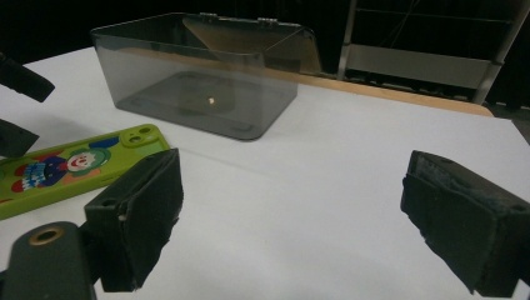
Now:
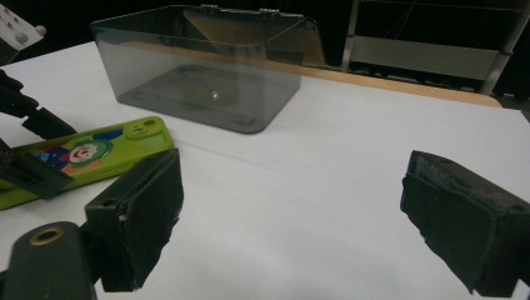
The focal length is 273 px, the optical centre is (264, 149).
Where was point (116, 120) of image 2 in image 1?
[114, 127]
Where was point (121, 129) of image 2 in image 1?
[117, 137]
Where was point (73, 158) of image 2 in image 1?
[71, 167]
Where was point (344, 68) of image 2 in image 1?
[340, 75]
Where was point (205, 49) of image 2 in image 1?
[204, 57]
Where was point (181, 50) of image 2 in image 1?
[180, 57]
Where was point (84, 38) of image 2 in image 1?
[83, 43]
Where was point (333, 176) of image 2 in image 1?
[329, 183]
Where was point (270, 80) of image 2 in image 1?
[268, 88]
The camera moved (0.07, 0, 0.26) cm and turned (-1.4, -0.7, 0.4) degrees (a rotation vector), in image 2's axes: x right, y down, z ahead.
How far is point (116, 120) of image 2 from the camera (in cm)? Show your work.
Same point in image 1: (114, 127)
Lens distortion: small
Without the rotation = (114, 127) rotated by (1.4, 0.7, -0.4) degrees = (118, 121)
Parallax in x = 118 − 116 = 2 px, too small to triangulate
Estimated depth ≈ 33.0 cm
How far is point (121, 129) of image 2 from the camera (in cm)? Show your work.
Same point in image 1: (117, 137)
Lens distortion: small
Without the rotation = (117, 137) rotated by (1.4, 0.7, -0.4) degrees = (121, 131)
Parallax in y = 131 − 129 = 2 px, too small to triangulate
Estimated depth ≈ 29.3 cm
